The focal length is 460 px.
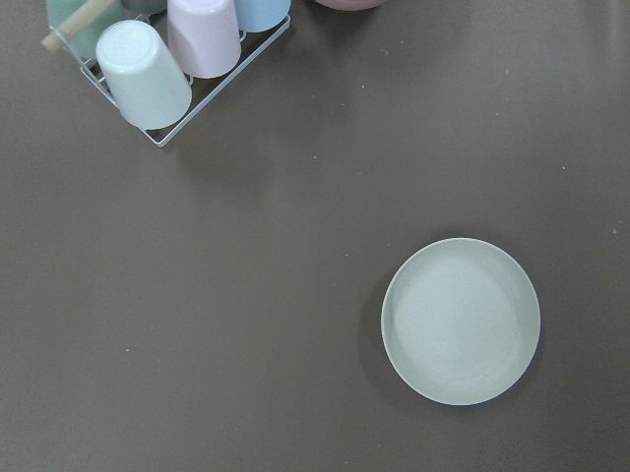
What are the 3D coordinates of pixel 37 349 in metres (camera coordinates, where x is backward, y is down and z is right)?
(-0.506, 0.123, -0.308)

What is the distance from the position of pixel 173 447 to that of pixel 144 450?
3.2 cm

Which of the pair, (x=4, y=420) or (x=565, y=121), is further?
(x=565, y=121)

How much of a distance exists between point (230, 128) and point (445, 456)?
18.15 inches

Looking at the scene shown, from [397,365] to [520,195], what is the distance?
0.265 metres

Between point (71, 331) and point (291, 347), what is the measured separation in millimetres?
247

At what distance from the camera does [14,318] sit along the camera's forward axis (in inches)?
19.94

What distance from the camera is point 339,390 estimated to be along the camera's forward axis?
529 mm

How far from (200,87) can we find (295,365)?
1.149 feet

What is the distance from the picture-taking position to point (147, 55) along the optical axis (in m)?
0.402

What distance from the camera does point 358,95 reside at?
574 mm

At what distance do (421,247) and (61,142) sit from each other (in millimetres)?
441

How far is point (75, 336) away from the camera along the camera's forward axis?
1.676 ft

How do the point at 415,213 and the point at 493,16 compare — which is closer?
the point at 415,213

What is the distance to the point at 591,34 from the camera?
0.612 m

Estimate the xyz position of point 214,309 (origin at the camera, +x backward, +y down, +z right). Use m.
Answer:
(-0.528, 0.081, -0.117)

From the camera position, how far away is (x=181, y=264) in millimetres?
529

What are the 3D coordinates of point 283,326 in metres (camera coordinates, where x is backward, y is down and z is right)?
(-0.532, 0.103, -0.037)

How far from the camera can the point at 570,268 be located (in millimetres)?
568

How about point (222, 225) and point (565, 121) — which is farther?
point (565, 121)

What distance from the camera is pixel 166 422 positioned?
1.676 ft
